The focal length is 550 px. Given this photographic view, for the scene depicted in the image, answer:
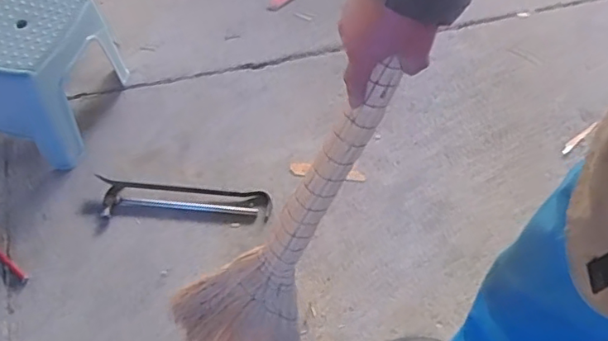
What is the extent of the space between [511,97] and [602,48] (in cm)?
38.7

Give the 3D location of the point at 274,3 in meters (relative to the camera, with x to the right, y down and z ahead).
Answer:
(-0.091, -0.508, 1.649)

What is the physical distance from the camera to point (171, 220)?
125.8 centimetres

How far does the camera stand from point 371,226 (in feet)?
4.294

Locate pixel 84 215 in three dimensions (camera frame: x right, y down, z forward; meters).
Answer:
(-0.504, 0.103, 1.234)

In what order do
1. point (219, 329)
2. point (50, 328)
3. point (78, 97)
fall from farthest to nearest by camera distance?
1. point (78, 97)
2. point (50, 328)
3. point (219, 329)

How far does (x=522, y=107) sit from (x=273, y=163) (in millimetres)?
715

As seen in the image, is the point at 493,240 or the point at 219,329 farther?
the point at 493,240

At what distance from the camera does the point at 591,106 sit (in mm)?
1545

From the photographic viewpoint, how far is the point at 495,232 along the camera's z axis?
4.298 feet

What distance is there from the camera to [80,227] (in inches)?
48.11

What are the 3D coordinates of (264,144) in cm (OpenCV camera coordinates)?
(-10.2, -6.6, 139.2)

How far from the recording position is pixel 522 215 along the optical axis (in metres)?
1.341

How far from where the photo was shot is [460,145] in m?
1.443

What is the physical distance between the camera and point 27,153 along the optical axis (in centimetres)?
126.3

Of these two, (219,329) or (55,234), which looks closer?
(219,329)

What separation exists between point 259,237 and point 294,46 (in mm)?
605

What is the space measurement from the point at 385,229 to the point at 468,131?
381mm

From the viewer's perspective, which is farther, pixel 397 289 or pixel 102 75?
pixel 102 75

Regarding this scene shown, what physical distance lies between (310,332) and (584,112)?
3.208 feet

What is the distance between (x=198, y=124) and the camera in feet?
4.630

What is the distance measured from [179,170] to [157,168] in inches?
2.18

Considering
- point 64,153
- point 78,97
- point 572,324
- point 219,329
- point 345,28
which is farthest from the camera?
point 78,97
